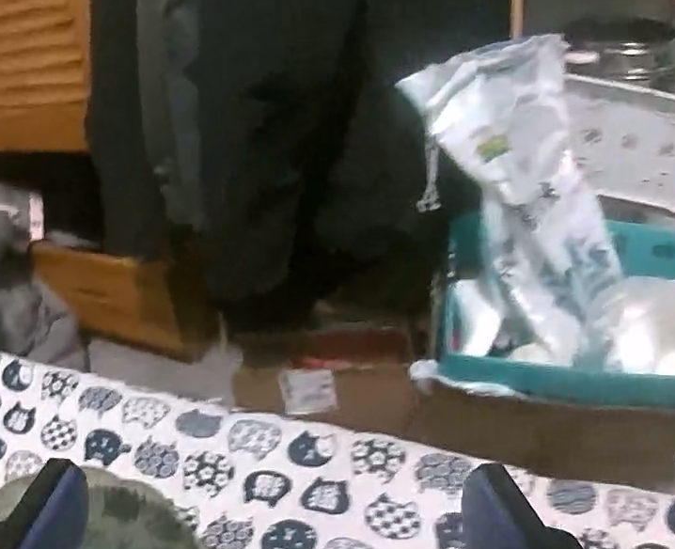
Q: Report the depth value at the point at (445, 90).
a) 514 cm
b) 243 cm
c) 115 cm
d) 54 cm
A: d
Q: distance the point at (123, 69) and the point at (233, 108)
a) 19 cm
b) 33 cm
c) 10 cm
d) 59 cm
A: a
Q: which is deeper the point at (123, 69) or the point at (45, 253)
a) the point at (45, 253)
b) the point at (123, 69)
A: a
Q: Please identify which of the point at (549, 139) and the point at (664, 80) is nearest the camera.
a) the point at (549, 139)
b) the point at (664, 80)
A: a
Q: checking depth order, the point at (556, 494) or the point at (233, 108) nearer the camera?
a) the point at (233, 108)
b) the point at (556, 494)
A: b
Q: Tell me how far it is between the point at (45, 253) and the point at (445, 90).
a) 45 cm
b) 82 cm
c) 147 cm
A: b
